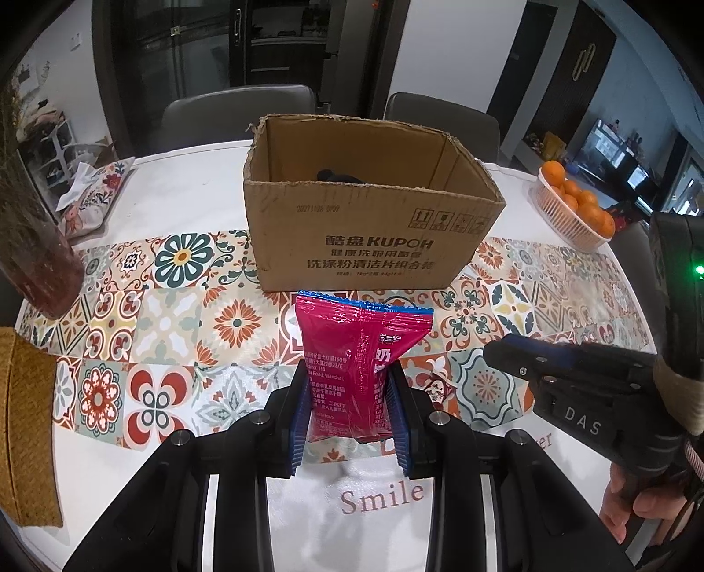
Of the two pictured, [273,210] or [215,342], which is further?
[215,342]

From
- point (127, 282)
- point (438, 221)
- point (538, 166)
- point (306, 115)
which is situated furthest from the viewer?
point (538, 166)

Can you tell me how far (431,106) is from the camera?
1.788 feet

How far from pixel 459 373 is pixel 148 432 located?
0.353 m

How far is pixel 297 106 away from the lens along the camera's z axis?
0.480m

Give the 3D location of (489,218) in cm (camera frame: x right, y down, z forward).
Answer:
(13.5, -7.7, 22.7)

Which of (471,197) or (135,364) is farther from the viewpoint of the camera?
(135,364)

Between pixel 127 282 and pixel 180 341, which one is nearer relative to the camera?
pixel 180 341

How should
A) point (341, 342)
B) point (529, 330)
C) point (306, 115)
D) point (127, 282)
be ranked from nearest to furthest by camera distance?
1. point (341, 342)
2. point (306, 115)
3. point (127, 282)
4. point (529, 330)

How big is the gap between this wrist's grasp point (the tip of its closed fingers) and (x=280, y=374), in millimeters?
154

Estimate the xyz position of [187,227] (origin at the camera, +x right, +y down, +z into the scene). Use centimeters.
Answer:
(-24.3, -10.8, 34.5)

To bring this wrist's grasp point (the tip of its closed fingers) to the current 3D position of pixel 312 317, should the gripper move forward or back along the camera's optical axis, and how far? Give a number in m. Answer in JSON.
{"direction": "back", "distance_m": 0.027}

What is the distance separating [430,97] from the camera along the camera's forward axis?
0.542m

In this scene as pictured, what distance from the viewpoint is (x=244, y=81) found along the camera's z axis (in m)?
0.978

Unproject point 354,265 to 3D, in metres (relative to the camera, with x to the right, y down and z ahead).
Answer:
(0.006, -0.034, 0.275)

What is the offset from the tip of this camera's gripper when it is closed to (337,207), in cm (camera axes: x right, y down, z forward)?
(-0.9, -10.7, 7.4)

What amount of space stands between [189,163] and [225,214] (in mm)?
221

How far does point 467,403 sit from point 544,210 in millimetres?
529

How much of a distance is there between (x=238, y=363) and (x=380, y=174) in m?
0.294

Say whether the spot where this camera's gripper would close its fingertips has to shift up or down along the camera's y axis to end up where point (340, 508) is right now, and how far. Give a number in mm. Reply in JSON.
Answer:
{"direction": "down", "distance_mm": 161}

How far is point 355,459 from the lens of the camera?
22.6 centimetres

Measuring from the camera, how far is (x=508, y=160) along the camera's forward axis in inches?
89.38

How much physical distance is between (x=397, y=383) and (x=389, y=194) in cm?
15.4

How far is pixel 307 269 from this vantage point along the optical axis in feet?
0.899

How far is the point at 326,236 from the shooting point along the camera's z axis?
0.765 ft

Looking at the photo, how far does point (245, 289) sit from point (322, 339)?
0.774ft

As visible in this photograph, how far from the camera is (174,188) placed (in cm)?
39.2
